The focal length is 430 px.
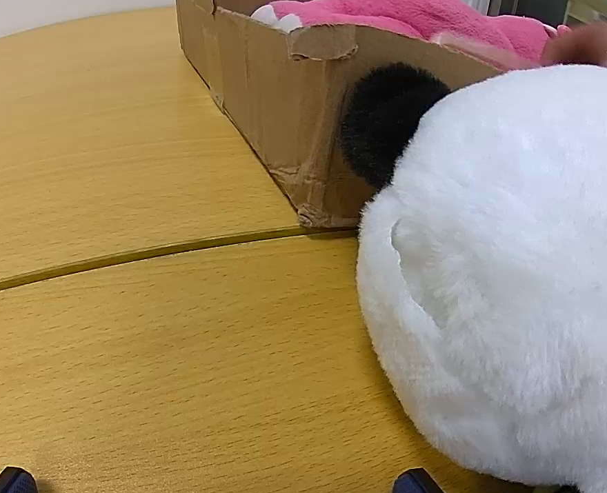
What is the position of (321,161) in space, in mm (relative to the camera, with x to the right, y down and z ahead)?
(8, -34, 166)

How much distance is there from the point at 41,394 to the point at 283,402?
81 millimetres

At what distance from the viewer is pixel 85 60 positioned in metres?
0.393

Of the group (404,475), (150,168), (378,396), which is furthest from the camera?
(150,168)

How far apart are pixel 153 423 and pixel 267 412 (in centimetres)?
3.6

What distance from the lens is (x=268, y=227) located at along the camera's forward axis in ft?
0.631

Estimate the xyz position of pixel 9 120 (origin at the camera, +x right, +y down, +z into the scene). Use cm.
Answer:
(-22.4, -11.7, 27.3)

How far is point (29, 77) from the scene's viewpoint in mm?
359

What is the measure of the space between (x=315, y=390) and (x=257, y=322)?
3.4 centimetres

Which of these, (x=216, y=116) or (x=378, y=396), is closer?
(x=378, y=396)

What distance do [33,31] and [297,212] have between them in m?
0.701

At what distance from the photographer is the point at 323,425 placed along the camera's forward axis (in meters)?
0.124

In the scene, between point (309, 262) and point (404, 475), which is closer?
point (404, 475)

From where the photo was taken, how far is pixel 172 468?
10.5cm

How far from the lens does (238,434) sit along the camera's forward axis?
11.7 centimetres

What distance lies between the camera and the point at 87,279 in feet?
0.508

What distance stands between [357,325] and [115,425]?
93mm

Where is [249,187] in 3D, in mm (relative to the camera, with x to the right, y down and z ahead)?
(-27, -30, 217)

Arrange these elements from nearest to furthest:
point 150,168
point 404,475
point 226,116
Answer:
1. point 404,475
2. point 150,168
3. point 226,116

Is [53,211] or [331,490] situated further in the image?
[53,211]

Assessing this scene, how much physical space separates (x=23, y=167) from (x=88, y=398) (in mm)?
174

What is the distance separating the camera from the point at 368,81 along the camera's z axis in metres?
0.146

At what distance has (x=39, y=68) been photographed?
1.257ft
